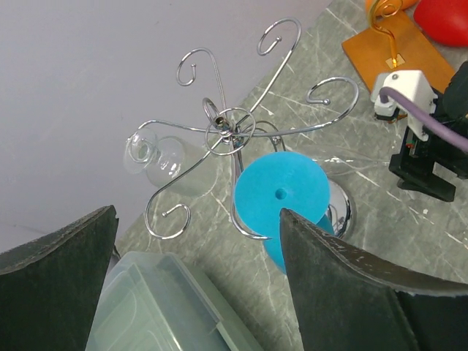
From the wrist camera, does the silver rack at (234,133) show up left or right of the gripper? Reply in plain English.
Relative to the gripper, the silver rack at (234,133) is on the right.

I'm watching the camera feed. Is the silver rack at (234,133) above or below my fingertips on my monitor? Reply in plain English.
In the 2D image, the silver rack at (234,133) is above the fingertips.

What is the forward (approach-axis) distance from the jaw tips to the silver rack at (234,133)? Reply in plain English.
The approach-axis offset between the TCP and the silver rack at (234,133) is 15cm.

